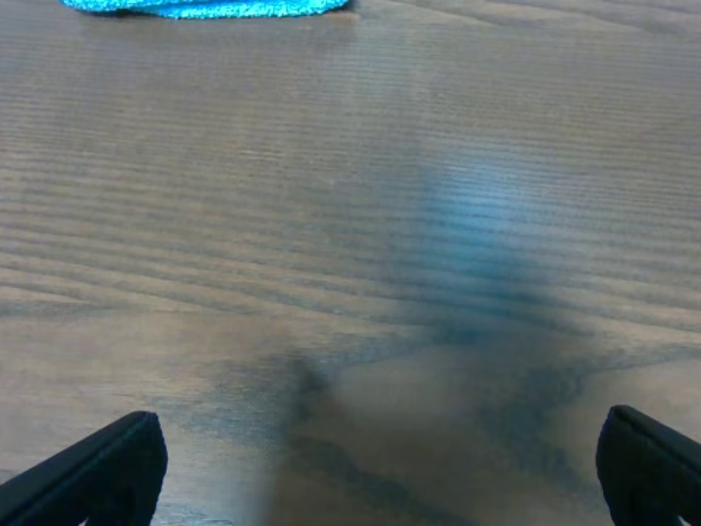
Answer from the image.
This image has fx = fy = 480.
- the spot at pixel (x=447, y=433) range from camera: 17 centimetres
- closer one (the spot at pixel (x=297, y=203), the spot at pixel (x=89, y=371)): the spot at pixel (x=89, y=371)
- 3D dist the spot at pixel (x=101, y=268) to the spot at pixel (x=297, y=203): 9 centimetres
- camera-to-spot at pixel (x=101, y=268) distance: 20 centimetres
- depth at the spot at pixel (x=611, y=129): 22 centimetres
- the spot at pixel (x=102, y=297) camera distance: 20 centimetres
